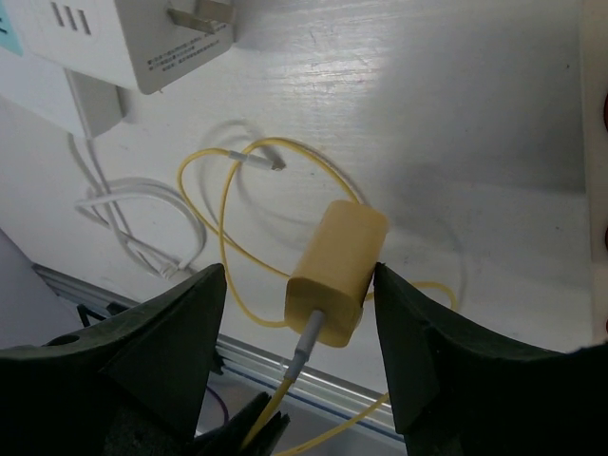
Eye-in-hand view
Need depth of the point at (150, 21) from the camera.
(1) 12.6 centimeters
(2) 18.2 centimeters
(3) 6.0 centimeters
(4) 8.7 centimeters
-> (1)
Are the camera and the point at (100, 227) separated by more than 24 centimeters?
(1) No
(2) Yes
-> (2)
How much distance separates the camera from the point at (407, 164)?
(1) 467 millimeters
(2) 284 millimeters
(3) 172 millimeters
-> (3)
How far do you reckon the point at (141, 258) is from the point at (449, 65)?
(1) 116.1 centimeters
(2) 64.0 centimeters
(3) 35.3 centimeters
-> (3)
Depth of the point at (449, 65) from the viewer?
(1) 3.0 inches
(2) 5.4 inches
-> (2)
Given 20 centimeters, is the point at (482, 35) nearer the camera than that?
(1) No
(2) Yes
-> (2)
